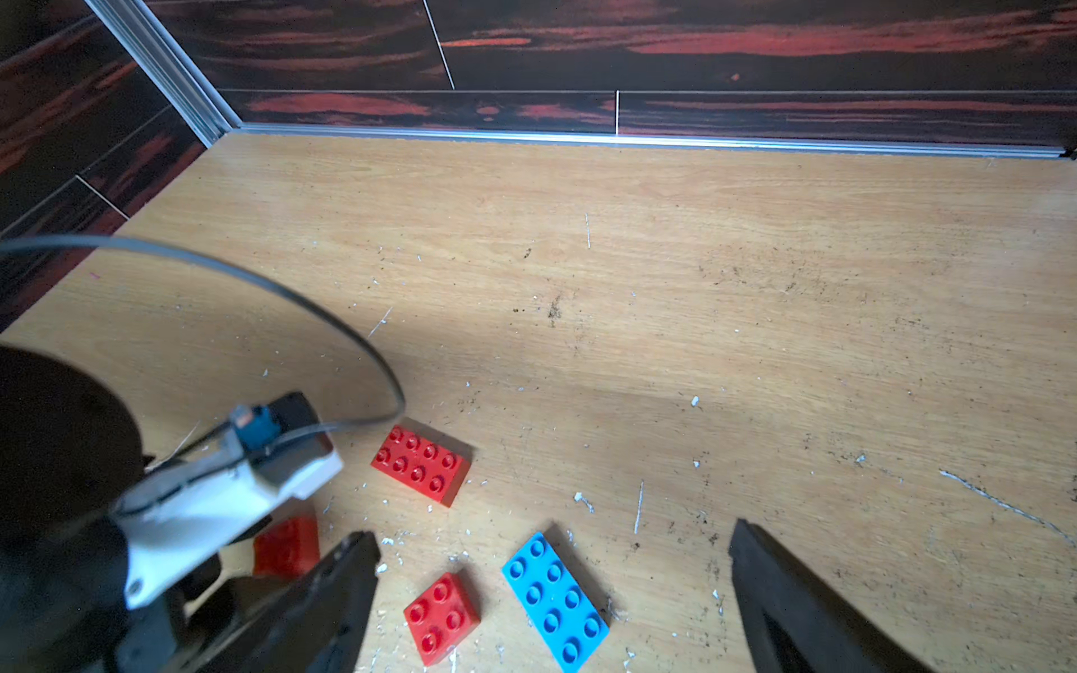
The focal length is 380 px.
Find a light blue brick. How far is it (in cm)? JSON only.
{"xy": [553, 599], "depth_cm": 21.7}
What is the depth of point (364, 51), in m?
0.498
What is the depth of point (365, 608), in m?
0.093
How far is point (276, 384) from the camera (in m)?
0.342
